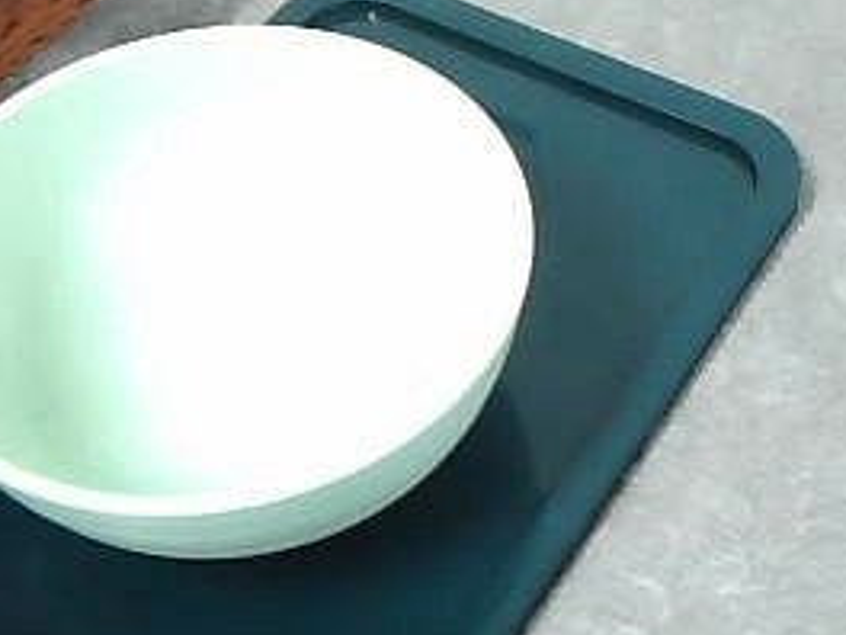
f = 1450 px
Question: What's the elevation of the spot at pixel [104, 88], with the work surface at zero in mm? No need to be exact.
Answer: 62 mm

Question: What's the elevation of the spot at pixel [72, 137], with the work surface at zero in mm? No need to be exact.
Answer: 56 mm

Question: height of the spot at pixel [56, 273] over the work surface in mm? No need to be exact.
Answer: 35 mm

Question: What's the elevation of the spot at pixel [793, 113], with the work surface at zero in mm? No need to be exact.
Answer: 0 mm

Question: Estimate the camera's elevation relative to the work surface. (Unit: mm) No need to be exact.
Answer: 289 mm

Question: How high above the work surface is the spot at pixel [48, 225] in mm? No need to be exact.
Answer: 44 mm

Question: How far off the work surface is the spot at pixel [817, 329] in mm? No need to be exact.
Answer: 0 mm

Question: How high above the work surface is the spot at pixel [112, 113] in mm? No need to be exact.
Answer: 56 mm

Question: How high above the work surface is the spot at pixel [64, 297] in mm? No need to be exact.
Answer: 31 mm

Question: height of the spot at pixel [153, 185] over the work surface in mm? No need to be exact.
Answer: 39 mm

